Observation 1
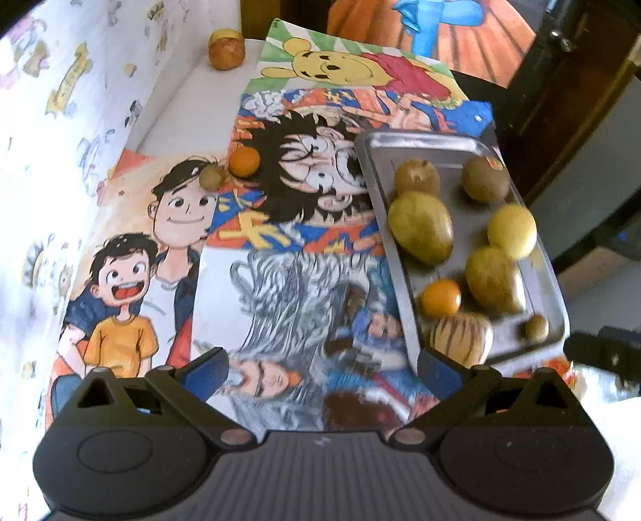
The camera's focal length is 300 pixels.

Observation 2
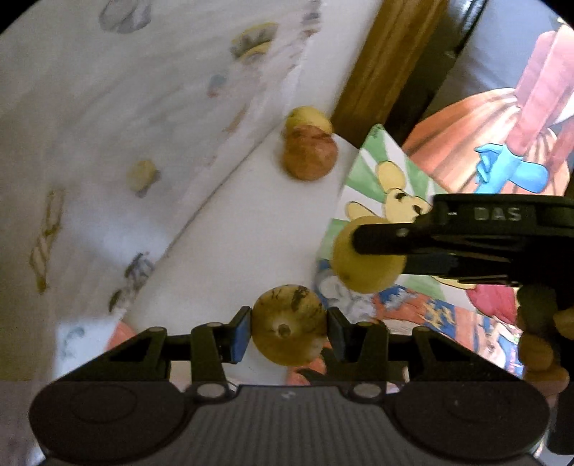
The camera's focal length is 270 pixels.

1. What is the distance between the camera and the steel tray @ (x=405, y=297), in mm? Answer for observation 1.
240
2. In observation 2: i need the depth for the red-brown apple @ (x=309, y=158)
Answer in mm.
278
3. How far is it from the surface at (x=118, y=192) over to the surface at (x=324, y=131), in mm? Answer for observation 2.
266
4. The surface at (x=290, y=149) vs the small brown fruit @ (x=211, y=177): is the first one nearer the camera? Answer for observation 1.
no
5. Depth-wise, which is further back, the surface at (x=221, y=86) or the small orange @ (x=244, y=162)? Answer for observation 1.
surface at (x=221, y=86)
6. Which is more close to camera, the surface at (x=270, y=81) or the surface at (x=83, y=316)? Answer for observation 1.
surface at (x=83, y=316)
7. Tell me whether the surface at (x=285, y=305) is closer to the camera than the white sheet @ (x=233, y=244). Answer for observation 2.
yes
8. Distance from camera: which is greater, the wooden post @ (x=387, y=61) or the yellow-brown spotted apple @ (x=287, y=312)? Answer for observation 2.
wooden post
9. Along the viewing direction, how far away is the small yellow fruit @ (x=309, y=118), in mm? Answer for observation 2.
302
